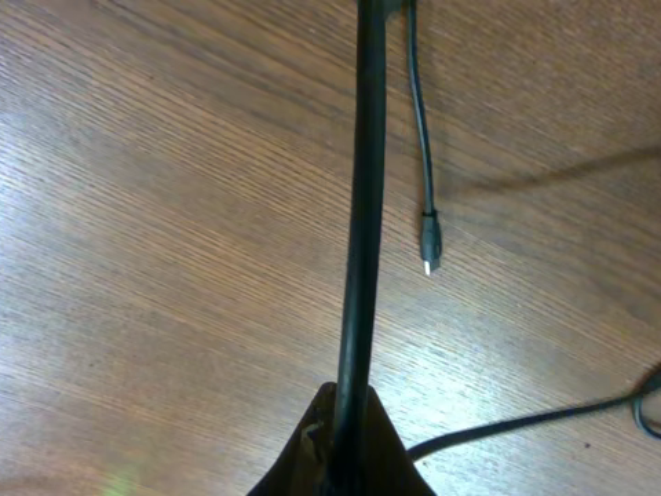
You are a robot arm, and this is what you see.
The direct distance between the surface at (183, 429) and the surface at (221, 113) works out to 6.6 inches.
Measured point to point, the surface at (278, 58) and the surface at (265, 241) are 2.9 inches apart.
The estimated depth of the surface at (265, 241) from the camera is 7.6 inches.
